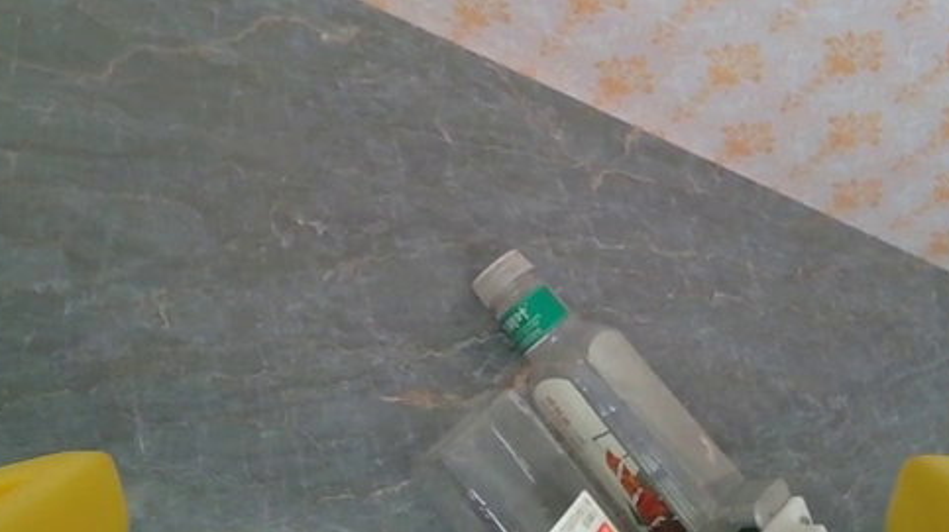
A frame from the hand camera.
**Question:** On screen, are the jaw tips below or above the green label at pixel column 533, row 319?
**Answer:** below

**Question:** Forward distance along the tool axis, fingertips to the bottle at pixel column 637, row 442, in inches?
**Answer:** 11.0

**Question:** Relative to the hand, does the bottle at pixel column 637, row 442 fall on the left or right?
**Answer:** right

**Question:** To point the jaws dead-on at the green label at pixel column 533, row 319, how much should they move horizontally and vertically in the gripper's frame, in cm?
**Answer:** right by 1.7, then down by 20.4

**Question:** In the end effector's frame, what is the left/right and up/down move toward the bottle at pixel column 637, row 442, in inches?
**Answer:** right by 3.1, then down by 9.9

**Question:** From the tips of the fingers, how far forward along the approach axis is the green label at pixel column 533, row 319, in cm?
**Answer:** 33.7

